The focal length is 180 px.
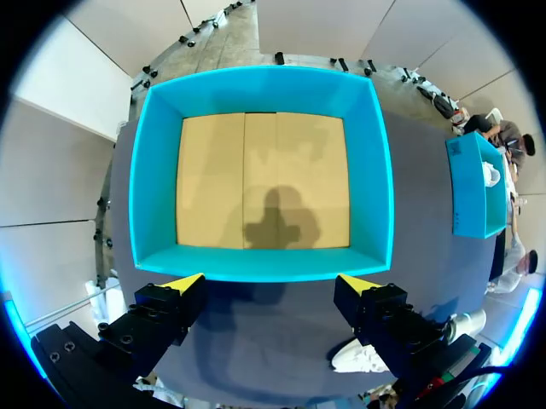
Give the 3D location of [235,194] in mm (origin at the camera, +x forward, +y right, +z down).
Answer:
(341, -70, -27)

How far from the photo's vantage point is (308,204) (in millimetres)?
342

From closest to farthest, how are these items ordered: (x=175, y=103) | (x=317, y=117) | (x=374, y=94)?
(x=374, y=94), (x=175, y=103), (x=317, y=117)

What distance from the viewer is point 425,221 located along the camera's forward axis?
0.35 metres

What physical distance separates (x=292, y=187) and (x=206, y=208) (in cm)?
17.3

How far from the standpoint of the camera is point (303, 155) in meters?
0.34

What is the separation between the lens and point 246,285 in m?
0.34

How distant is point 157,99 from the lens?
0.23m

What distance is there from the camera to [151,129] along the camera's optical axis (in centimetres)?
23.3

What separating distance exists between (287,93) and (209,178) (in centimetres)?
22.1

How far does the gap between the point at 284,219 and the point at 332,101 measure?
0.25 m

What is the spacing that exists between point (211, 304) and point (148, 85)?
1.93m

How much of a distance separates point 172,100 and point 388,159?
0.38 meters

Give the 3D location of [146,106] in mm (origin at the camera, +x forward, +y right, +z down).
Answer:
(206, -204, -166)

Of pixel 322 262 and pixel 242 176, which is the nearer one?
pixel 322 262

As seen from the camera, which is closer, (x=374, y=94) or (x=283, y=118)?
(x=374, y=94)

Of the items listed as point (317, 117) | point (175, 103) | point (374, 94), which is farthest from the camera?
point (317, 117)

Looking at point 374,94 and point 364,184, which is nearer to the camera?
point 374,94

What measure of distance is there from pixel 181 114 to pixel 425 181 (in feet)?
2.04

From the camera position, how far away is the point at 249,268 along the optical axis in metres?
0.23

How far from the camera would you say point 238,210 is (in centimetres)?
34.1

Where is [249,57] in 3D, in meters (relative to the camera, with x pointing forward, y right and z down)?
(1.131, -0.189, -1.292)

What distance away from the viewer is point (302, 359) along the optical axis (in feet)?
1.13
